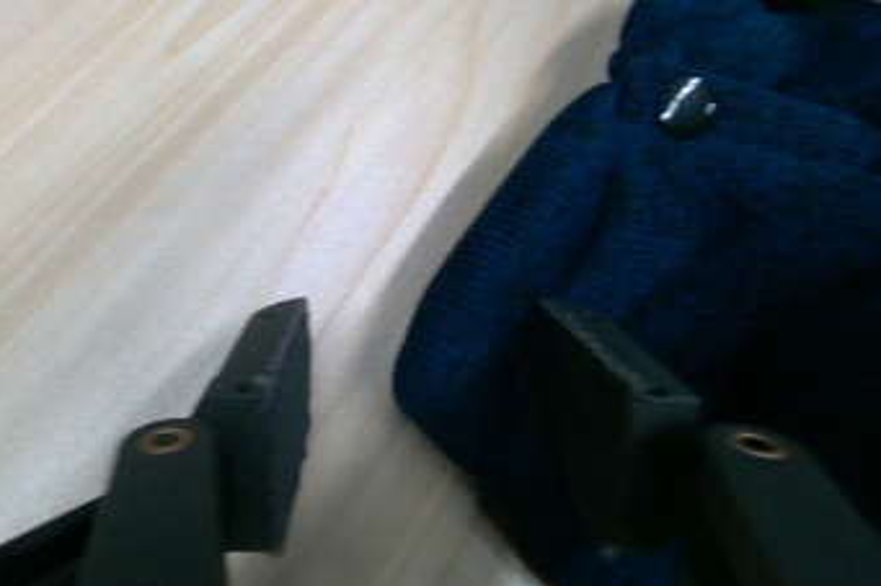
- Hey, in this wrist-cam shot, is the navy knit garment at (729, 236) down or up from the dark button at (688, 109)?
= down
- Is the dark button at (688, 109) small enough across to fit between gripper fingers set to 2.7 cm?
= yep
